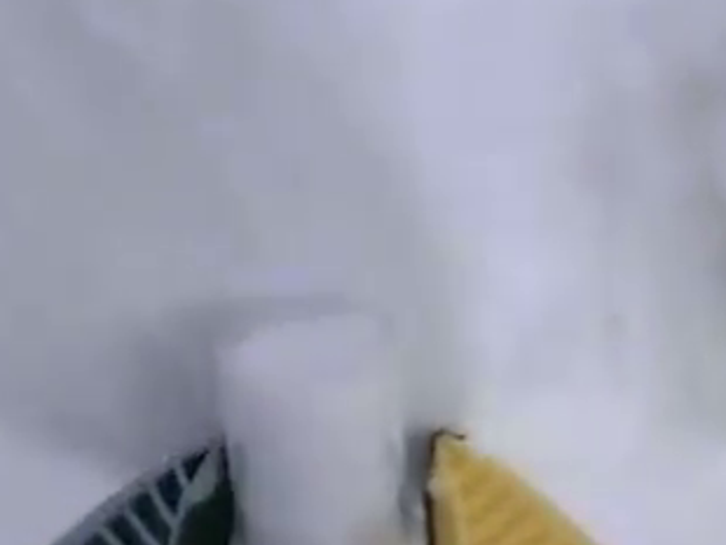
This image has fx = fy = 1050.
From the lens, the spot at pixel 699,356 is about 12.1 centimeters away.
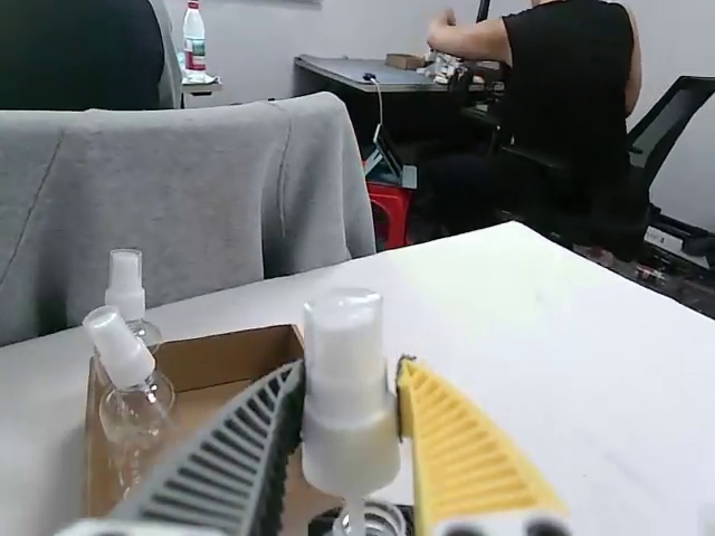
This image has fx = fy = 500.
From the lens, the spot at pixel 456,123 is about 221.4 centimeters away.
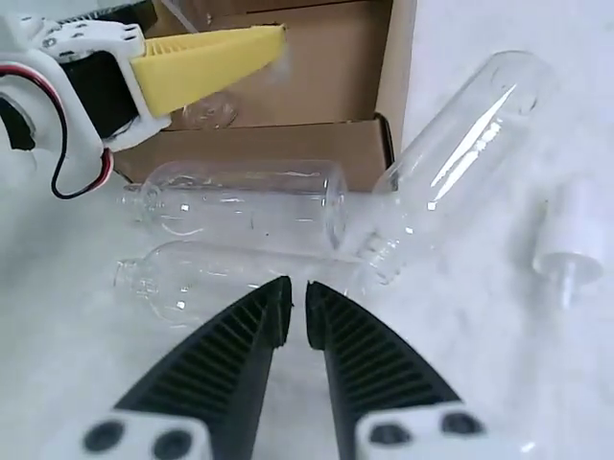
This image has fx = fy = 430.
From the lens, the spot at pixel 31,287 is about 23.7 centimeters away.
